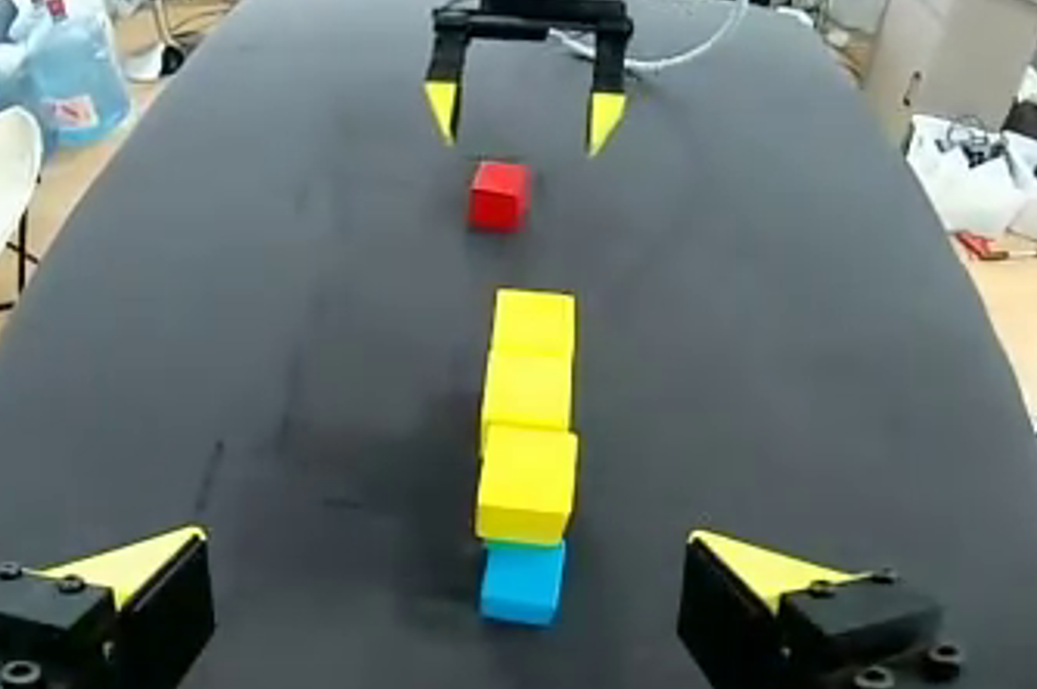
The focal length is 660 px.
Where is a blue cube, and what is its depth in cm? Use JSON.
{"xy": [526, 575], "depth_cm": 23.9}
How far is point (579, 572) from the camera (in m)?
0.269
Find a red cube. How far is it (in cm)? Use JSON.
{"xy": [498, 193], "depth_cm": 39.5}
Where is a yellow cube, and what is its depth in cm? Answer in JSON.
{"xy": [526, 488], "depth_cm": 20.5}
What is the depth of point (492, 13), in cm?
41.5
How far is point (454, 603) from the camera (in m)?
0.262
